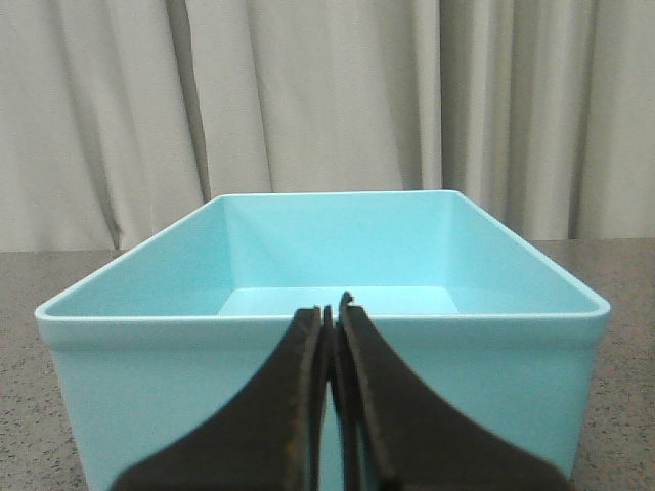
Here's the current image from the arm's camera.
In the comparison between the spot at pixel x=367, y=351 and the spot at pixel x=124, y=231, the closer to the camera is the spot at pixel x=367, y=351.
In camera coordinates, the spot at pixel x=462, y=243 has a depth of 17.0 inches.
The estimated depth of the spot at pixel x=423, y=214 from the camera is 19.7 inches.
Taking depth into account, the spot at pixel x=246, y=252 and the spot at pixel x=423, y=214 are 7.3 inches apart.
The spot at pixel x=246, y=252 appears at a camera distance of 20.4 inches.
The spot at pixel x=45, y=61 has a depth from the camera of 25.8 inches.
